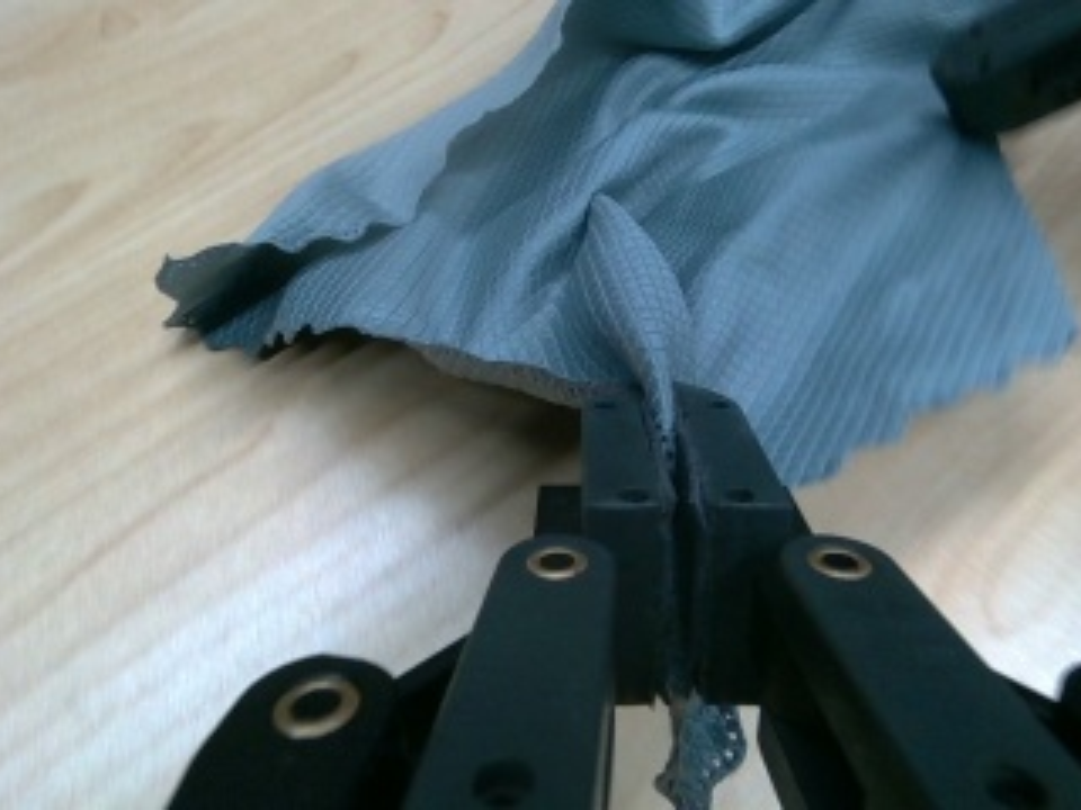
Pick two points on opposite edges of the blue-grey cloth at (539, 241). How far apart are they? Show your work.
Physical size ≈ 16.7 cm
Edges: (248, 241), (1038, 241)
Apparent size = 1038 − 248 = 790 px
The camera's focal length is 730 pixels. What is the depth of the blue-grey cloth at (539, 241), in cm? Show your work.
Distance from the camera = focal length × physical size ÷ apparent size = 730 × 16.7 ÷ 790 = 15.4 cm
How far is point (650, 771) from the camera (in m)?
0.11
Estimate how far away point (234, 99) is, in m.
0.21
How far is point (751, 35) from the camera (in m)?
0.20
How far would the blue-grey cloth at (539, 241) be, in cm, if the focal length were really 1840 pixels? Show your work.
Distance from the camera = focal length × physical size ÷ apparent size = 1840 × 16.7 ÷ 790 = 38.9 cm
